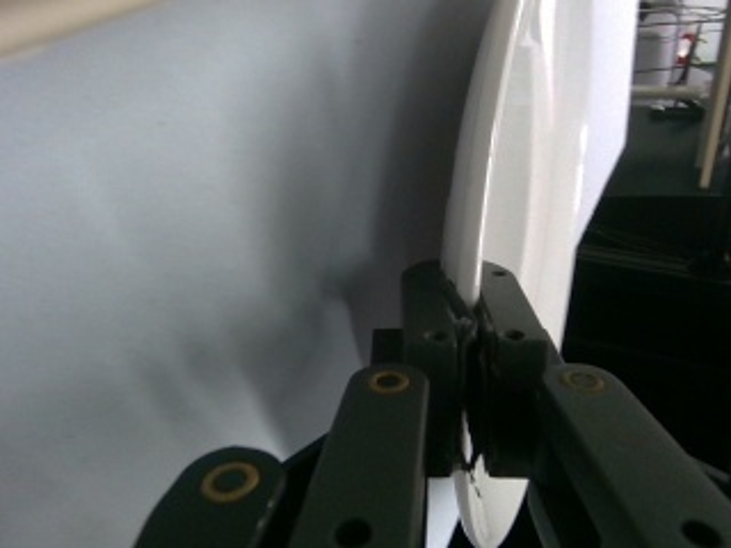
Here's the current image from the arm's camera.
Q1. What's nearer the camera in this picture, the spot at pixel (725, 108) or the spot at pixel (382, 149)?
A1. spot at pixel (382, 149)

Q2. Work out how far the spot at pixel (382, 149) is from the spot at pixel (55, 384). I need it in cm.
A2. 8.2

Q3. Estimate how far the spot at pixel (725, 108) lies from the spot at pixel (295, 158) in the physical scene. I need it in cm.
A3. 110.0

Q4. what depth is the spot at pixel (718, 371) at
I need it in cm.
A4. 82.7

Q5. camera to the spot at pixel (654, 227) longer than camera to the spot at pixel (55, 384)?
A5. yes

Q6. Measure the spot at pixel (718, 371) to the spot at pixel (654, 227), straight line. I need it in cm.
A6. 30.2

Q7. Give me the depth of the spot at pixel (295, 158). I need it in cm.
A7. 9.6

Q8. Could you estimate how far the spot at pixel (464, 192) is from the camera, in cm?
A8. 9.4

